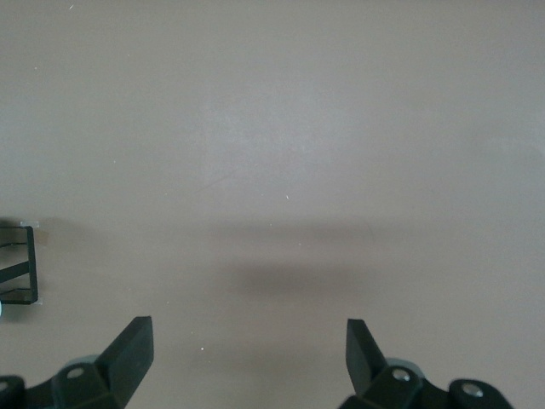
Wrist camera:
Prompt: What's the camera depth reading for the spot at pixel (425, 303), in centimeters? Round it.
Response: 55

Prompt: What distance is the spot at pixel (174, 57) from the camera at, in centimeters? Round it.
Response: 52

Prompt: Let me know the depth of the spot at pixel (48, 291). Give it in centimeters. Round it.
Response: 56

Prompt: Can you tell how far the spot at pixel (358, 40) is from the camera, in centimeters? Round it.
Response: 51

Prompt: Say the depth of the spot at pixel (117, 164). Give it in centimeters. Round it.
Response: 53

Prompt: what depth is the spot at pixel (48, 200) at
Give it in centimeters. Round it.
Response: 54

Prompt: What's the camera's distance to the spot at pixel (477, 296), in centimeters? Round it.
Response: 55

